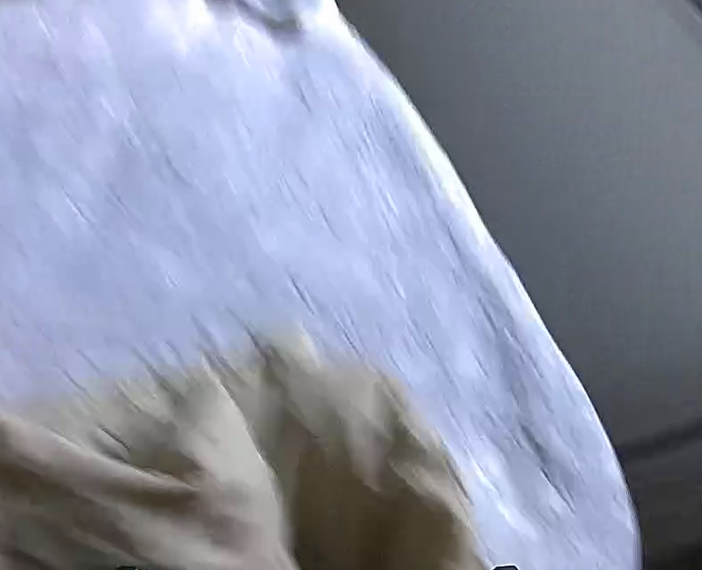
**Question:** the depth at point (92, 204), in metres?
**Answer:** 0.329 m

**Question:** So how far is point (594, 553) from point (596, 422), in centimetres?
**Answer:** 13.5 cm

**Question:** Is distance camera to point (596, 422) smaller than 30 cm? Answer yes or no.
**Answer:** no

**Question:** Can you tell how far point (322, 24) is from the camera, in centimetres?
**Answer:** 58.3 cm

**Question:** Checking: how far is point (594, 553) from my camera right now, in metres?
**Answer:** 0.405 m

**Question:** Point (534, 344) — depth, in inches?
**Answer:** 18.8 in

